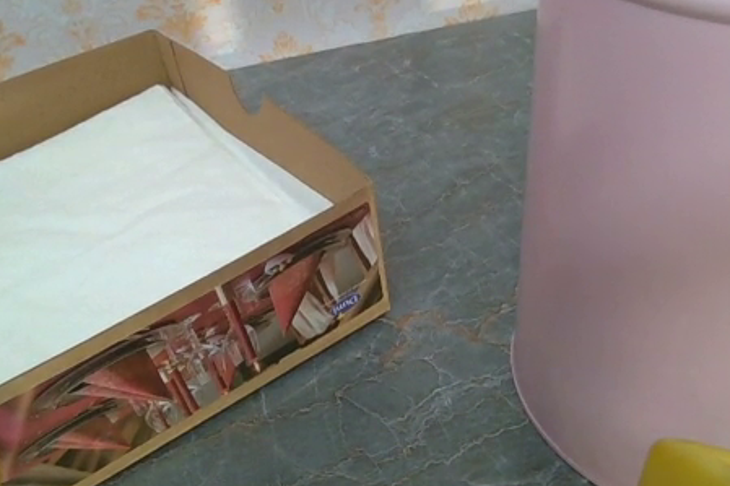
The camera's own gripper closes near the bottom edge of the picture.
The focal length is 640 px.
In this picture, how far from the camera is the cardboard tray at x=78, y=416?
181 millimeters.

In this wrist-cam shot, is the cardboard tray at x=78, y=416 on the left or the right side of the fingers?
Left.

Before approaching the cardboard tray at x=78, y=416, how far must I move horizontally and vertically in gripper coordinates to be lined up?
Left: 69 millimeters, down: 54 millimeters.

